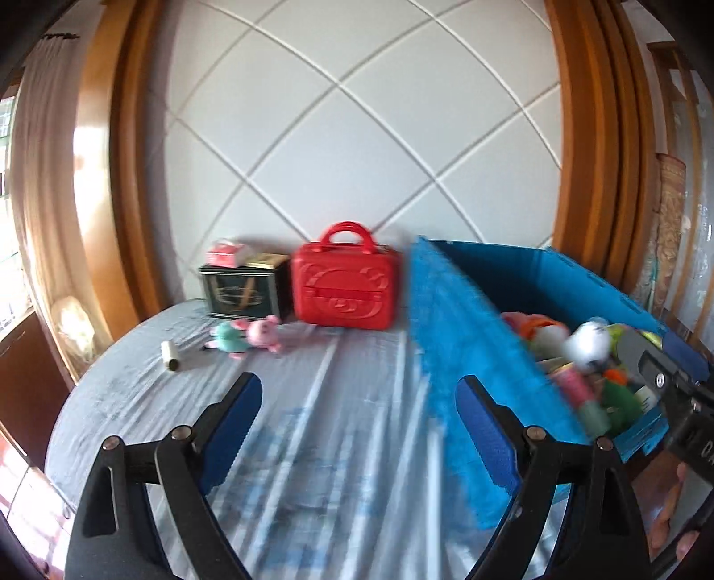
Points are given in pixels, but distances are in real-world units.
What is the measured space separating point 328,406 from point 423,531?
322 mm

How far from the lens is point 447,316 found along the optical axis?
1.288ft

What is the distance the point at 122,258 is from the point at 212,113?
63.4 cm

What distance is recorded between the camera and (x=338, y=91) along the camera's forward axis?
0.642m

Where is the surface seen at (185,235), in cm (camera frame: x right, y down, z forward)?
(-64.4, -24.6, 86.9)

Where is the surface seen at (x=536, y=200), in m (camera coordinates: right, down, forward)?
(0.609, -0.340, 0.736)

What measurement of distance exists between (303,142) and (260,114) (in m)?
0.179

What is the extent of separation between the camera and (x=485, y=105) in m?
0.620

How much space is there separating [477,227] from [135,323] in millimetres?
1368

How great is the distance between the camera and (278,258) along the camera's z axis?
2.628 ft

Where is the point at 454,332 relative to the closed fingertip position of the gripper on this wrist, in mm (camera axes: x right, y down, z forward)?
(136, 9, 232)

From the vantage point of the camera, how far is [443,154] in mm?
711

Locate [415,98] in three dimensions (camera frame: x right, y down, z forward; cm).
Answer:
(17.5, -60.2, 63.8)

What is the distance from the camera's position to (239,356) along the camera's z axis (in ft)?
2.213

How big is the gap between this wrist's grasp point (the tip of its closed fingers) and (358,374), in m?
0.519

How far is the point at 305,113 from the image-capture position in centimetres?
67.7

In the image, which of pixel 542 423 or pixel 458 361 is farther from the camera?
pixel 458 361

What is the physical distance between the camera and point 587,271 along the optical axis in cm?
46.3

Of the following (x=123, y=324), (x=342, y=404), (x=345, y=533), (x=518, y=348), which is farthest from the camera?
(x=123, y=324)

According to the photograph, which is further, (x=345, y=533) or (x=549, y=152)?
(x=549, y=152)

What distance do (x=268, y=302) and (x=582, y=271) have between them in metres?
0.857

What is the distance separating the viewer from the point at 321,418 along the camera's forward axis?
51.2 cm

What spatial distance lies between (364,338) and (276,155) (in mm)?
620

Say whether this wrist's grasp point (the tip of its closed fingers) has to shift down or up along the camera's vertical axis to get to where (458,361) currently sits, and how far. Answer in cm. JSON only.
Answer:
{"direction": "down", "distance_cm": 4.5}

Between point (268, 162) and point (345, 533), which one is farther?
point (268, 162)

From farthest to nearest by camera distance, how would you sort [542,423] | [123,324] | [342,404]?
1. [123,324]
2. [342,404]
3. [542,423]

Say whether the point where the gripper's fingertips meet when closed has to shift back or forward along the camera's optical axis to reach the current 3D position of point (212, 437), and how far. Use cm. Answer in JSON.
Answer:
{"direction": "back", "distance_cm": 6.1}
